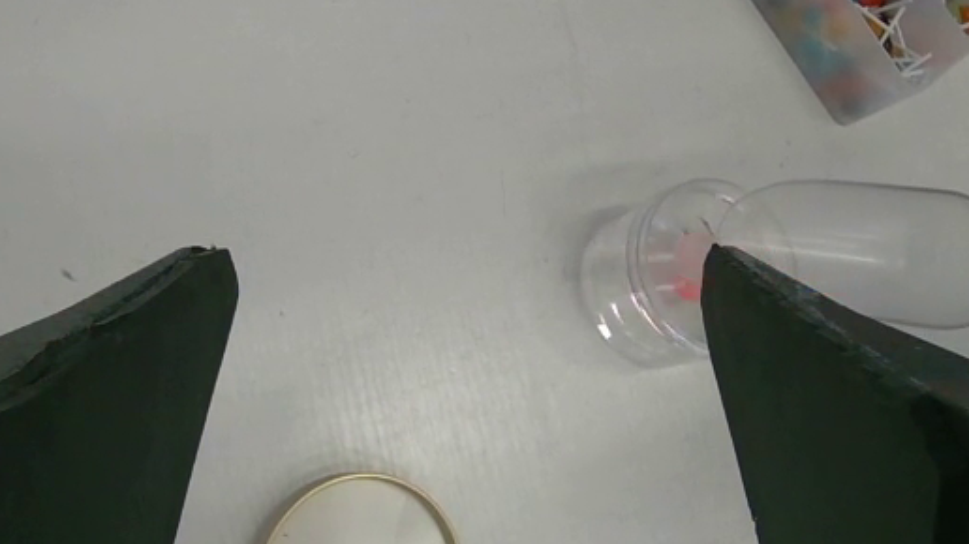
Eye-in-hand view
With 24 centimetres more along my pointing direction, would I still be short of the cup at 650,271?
No
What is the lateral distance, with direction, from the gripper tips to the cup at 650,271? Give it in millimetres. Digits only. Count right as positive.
90
